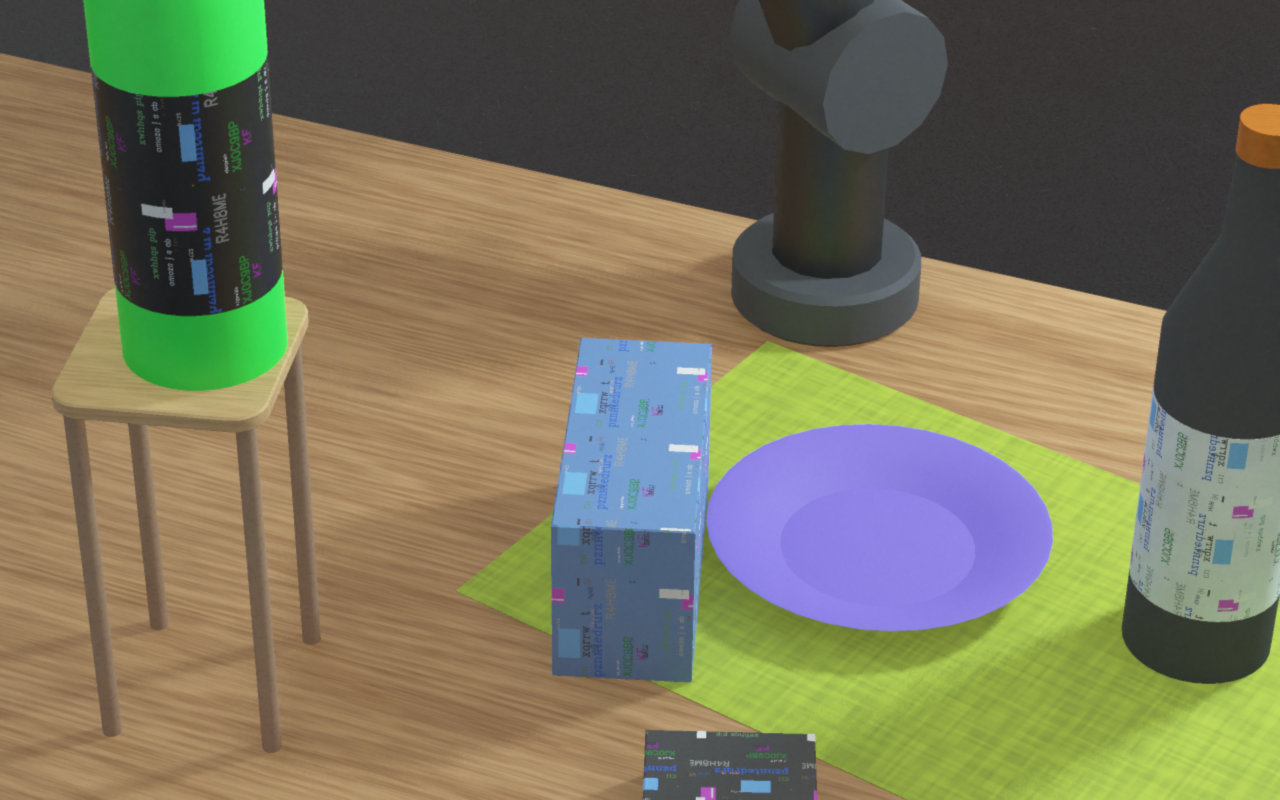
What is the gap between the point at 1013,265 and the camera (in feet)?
10.730

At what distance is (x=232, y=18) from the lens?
3.972 feet

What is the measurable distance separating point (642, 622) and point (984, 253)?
192.6 centimetres

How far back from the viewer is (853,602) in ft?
4.905

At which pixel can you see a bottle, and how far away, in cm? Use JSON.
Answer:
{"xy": [1216, 445], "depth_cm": 137.0}

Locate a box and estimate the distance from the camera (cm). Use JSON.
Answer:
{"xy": [631, 511], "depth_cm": 140.6}

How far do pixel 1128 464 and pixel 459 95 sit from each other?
6.856ft

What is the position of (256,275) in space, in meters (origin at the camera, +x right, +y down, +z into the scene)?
(-0.171, -0.055, 1.284)

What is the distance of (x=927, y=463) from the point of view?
1.584m

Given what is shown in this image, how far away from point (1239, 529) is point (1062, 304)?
372 millimetres

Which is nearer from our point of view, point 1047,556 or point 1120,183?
point 1047,556

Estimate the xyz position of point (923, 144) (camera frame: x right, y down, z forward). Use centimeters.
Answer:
(34.4, -31.0, 350.1)

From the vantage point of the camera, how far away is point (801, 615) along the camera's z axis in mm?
1461

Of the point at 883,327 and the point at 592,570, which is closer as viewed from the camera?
the point at 592,570

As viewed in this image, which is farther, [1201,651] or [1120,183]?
[1120,183]

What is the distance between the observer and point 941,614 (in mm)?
1470

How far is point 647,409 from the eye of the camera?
147.9 centimetres

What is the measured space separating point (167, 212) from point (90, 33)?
0.084m

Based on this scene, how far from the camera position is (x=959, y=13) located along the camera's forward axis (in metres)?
3.795
